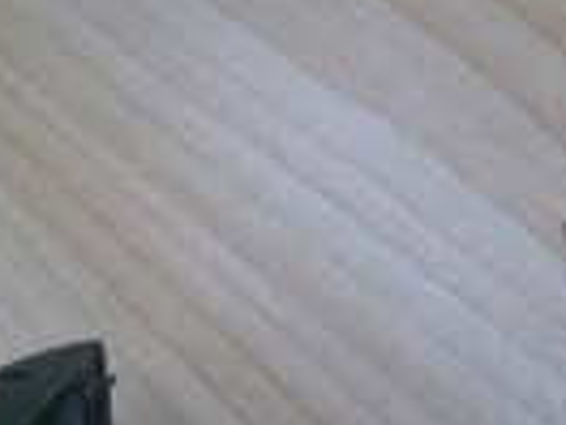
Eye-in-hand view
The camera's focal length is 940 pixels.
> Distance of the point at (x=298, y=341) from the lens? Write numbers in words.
one hundred fifteen millimetres
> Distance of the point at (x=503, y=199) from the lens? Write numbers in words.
one hundred twenty-six millimetres
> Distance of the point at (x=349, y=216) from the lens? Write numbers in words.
one hundred twenty-six millimetres
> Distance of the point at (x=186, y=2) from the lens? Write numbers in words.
one hundred fifty-two millimetres
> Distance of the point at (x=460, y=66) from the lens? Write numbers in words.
one hundred forty millimetres
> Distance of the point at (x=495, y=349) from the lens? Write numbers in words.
one hundred twelve millimetres
